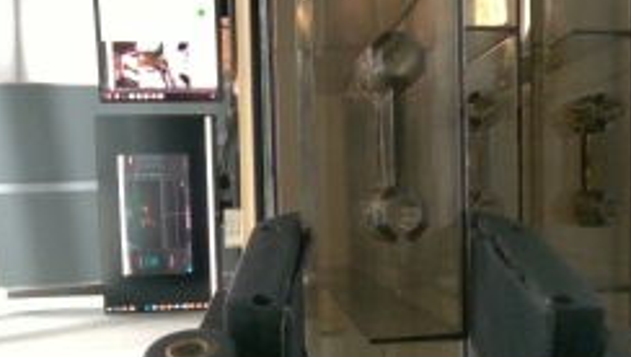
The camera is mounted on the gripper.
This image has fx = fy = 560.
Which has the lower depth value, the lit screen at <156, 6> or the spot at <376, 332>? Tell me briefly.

The spot at <376, 332> is closest.

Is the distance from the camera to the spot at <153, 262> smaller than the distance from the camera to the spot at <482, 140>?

No.

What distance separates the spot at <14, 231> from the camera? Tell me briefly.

Approximately 1.86 metres.

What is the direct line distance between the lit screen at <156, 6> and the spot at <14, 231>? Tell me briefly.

0.89 metres or so.

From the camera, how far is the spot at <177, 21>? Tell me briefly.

The spot at <177, 21> sits about 1.60 metres away.

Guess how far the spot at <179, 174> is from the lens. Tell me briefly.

Around 1.69 metres.

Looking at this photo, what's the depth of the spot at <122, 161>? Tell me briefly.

1.69 metres from the camera.

